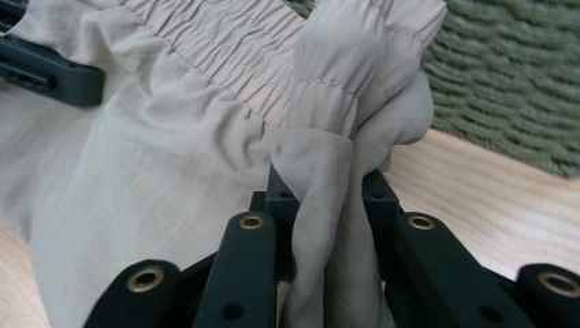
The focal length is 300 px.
Camera-to-spot at pixel (x=318, y=172) range? Use cm. -> It's 7.6 cm away.
What's the spatial distance between the spot at pixel (x=40, y=309) and the spot at pixel (x=155, y=160)? Use cm. -> The distance is about 11.4 cm.
What's the z-distance of the spot at pixel (x=493, y=234) from the camera? Use cm. -> The camera is 15.7 cm from the spot at pixel (x=493, y=234).
